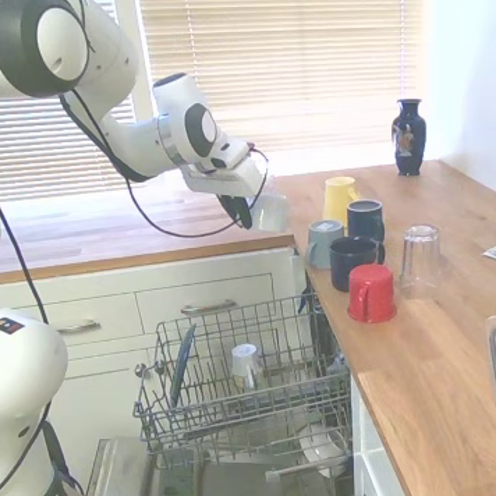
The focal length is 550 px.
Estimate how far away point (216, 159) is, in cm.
102.2
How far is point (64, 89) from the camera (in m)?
0.571
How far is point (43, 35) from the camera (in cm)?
52.6
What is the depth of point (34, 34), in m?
0.520
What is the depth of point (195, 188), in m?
1.160
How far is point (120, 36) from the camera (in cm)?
70.9
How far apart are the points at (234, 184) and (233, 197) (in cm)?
5.2
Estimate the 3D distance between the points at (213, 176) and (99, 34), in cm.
44.5
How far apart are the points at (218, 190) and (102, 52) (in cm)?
45.9
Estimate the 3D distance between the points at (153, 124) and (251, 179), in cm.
20.7
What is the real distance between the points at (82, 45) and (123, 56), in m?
0.148
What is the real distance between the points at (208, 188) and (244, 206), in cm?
8.3
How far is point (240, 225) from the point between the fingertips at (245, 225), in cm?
1.3
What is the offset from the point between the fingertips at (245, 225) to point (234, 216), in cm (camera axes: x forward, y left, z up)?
-2.1, 2.1, 1.7
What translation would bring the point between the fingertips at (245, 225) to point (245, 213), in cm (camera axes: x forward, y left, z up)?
-3.1, -0.5, 2.2
